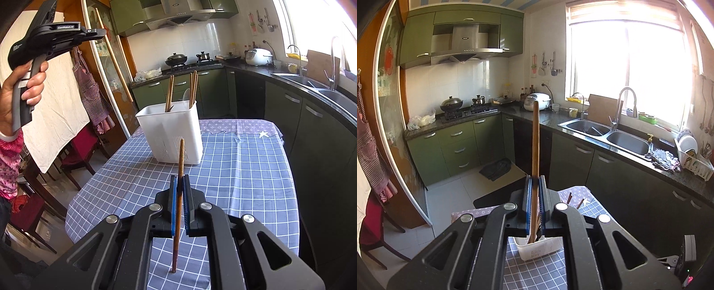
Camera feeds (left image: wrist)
The distance from the camera to the spot at pixel [81, 91] exceeds that to the spot at pixel [238, 225] by 969 millimeters.
When the spot at pixel [116, 77] and the checked tablecloth near [245, 167] are compared by distance to the camera, the closer is the checked tablecloth near [245, 167].
The spot at pixel [224, 114] lies at roughly 1929 millimeters from the camera.
The spot at pixel [223, 208] has a depth from the camera of 245 millimeters.
Relative to the camera, the spot at pixel [102, 135] sits at a depth of 1519 millimeters.
